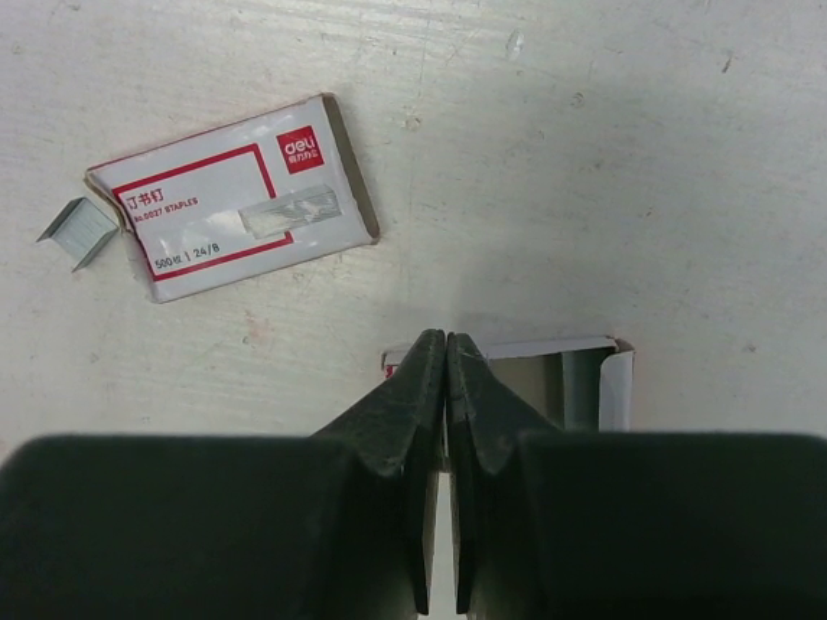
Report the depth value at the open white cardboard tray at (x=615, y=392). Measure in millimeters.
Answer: Maybe 167 millimeters.
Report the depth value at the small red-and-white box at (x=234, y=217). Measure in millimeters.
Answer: Maybe 146 millimeters.
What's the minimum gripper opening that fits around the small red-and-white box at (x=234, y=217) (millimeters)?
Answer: The small red-and-white box at (x=234, y=217): about 38 millimeters.
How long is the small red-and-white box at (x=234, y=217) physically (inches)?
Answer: Probably 2.4 inches.
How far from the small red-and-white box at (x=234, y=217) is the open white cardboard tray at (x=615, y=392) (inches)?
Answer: Around 4.6 inches.
